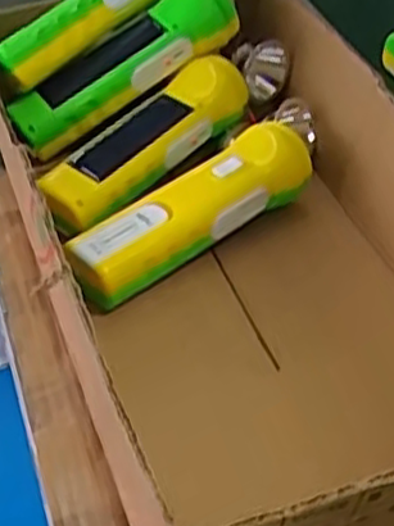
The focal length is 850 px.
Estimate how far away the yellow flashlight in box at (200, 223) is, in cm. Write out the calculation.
Opposite edges: (77, 282), (308, 144)
True size ≈ 16.1 cm
Size in pixels = √((308 - 77)² + (282 - 144)²) = 269 px
Distance = focal length × true size / size in pixels = 850 × 16.1 / 269 = 50.9 cm
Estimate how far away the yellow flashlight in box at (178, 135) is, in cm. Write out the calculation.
Opposite edges: (50, 213), (283, 45)
True size ≈ 18.7 cm
Size in pixels = √((283 - 50)² + (213 - 45)²) = 287 px
Distance = focal length × true size / size in pixels = 850 × 18.7 / 287 = 55.4 cm
